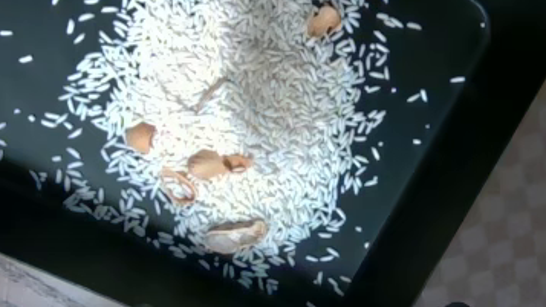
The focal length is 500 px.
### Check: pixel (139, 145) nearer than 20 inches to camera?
yes

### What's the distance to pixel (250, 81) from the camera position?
It's 8.2 inches away.

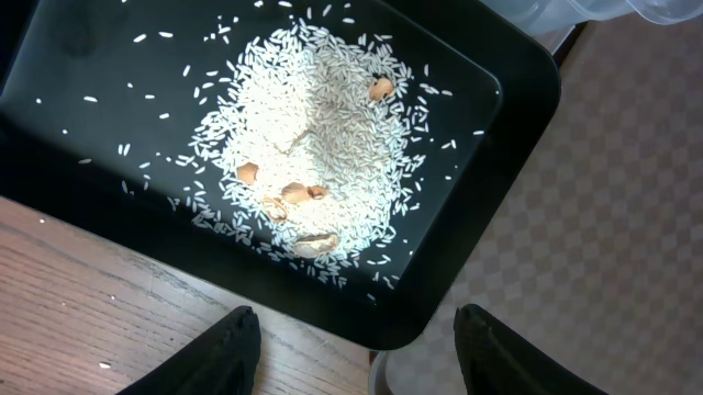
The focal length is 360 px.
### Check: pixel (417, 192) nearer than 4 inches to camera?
no

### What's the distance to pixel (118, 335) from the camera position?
It's 8.8 inches away.

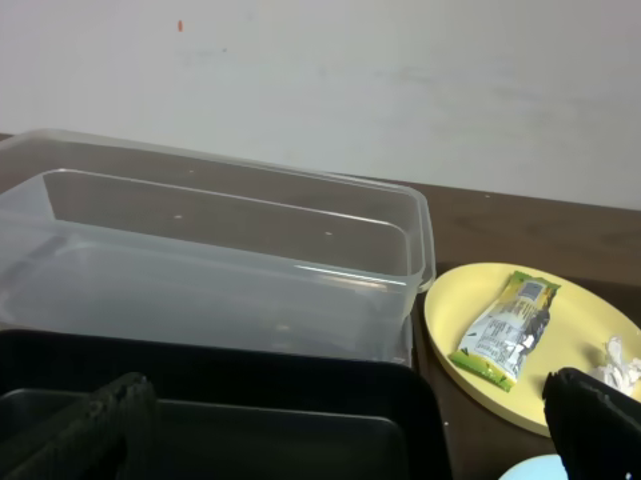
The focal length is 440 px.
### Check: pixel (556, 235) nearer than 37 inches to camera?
yes

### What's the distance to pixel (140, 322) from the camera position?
It's 12.0 inches away.

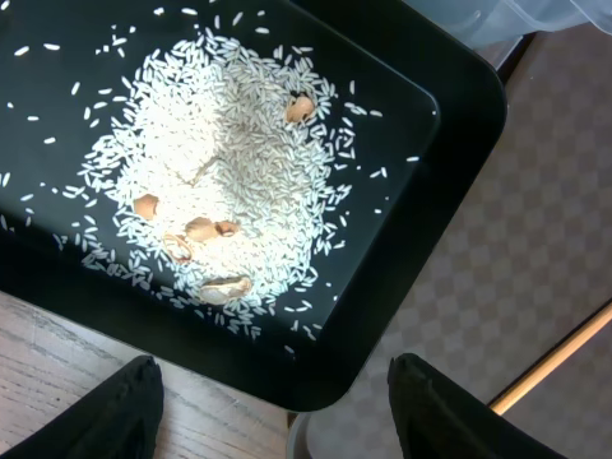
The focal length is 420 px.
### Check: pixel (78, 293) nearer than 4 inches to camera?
no

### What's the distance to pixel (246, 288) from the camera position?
It's 8.8 inches away.

